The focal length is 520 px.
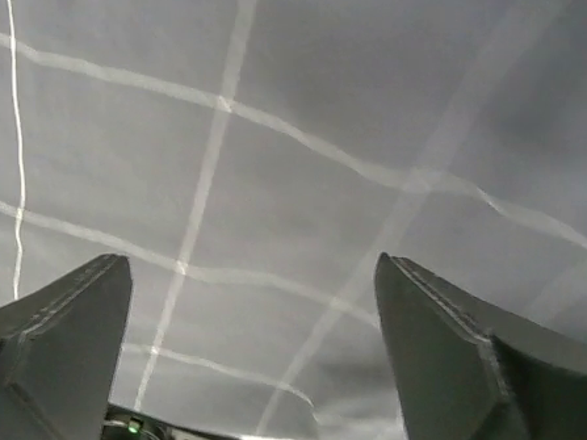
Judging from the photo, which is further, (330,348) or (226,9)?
(330,348)

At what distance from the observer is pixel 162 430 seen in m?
0.433

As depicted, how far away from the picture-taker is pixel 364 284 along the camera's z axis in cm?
27.5

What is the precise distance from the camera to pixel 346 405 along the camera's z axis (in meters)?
0.341

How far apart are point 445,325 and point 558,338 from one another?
0.018 m

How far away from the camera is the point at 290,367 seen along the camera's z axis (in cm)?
32.5

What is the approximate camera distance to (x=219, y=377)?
36.3 centimetres

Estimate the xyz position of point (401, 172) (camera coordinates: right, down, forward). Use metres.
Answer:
(0.045, -0.020, 0.220)

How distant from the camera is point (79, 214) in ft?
0.845

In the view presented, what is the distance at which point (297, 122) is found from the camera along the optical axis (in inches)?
8.11

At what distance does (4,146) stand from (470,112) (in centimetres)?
20.3

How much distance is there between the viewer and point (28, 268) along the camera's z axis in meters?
0.297

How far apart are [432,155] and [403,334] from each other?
10.5cm

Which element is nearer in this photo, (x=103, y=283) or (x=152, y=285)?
(x=103, y=283)

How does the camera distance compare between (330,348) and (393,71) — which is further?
(330,348)

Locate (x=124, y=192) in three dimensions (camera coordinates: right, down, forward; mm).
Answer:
(-82, -13, 243)

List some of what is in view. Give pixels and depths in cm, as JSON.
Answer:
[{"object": "pillowcase", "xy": [269, 78], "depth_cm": 19.3}]

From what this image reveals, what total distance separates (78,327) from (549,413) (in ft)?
0.278
